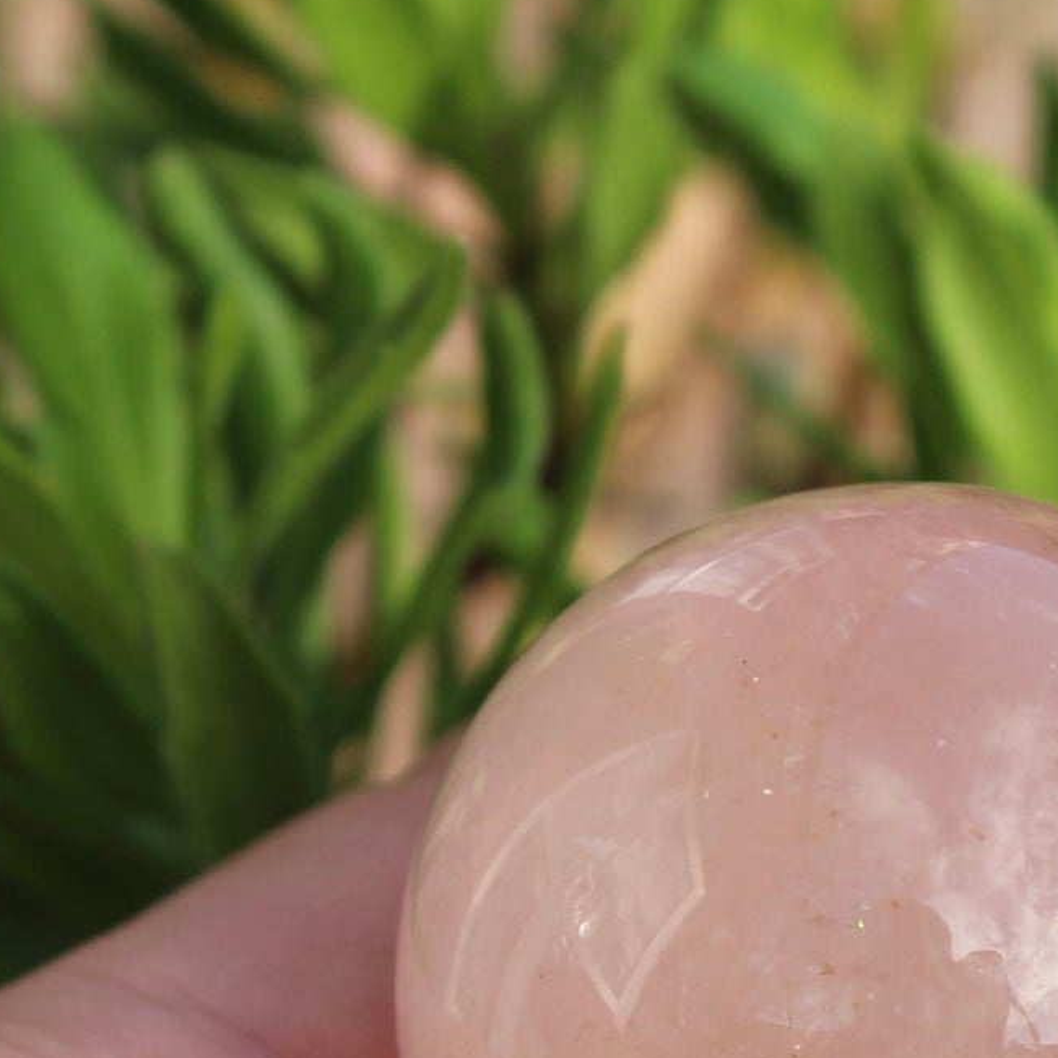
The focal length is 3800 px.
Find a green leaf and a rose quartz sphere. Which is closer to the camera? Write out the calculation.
Green leaf: pixel (88, 329), depth ≈ 20.1 cm
Rose quartz sphere: pixel (907, 995), depth ≈ 16.1 cm
Comparison: 16.1 < 20.1
Closer: rose quartz sphere
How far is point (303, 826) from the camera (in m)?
0.197
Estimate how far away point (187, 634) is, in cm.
18.4
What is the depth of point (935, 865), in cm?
16.1
